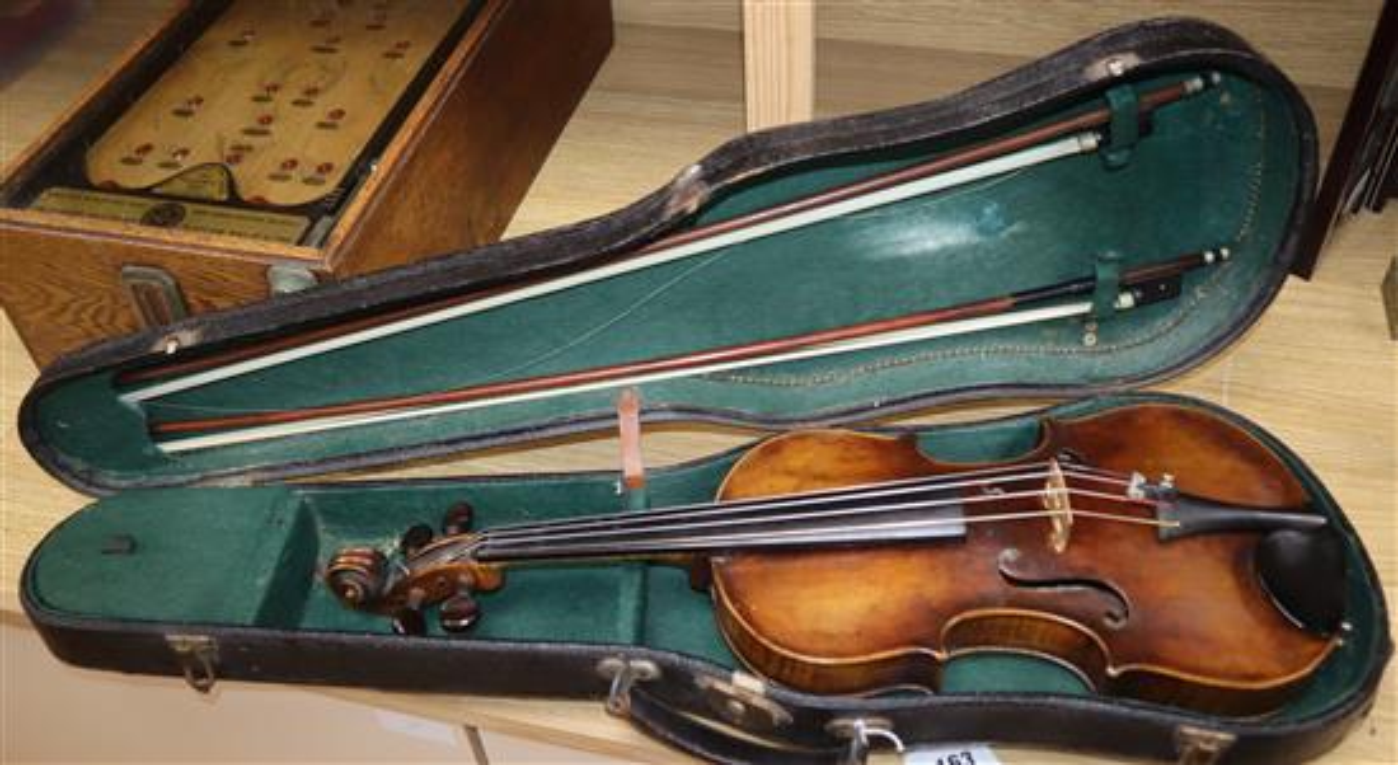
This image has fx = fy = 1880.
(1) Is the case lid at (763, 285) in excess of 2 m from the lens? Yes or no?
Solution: no
